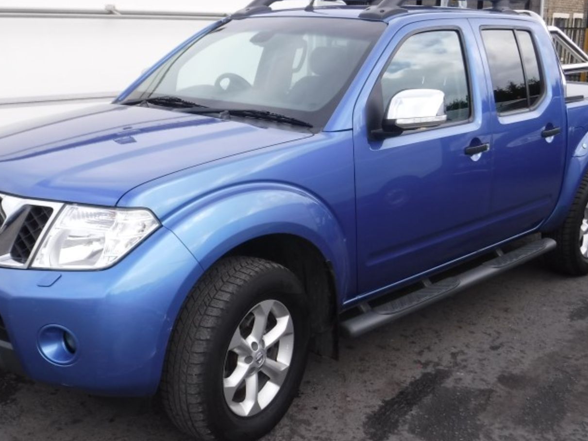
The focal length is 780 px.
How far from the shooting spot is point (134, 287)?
8.77 feet

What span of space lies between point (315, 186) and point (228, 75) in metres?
1.11

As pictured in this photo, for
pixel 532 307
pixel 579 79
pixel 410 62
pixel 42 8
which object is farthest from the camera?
pixel 579 79

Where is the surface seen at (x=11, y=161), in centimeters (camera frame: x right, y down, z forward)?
(-114, -24, 310)

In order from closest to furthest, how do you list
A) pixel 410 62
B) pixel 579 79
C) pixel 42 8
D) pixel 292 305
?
pixel 292 305 < pixel 410 62 < pixel 42 8 < pixel 579 79

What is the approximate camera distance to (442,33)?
4.11m

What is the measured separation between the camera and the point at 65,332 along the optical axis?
273 cm

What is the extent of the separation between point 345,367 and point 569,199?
206 centimetres

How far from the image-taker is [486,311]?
489 cm

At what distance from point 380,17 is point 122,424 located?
7.59 feet

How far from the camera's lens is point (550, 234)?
5.33 metres

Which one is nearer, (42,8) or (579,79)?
(42,8)

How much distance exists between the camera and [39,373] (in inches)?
110

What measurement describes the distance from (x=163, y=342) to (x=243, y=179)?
699mm

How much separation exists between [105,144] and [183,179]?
1.86 feet

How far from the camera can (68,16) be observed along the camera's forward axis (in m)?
6.50

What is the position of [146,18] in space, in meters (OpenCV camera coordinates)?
(-1.36, -1.87, 7.13)

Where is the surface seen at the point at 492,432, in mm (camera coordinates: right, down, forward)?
(871, 933, 3439)

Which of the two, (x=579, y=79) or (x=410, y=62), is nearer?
(x=410, y=62)

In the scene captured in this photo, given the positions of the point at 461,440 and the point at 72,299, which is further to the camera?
the point at 461,440

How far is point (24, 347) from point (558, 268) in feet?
12.9

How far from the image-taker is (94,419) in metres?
3.44

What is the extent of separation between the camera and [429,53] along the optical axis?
4012 mm
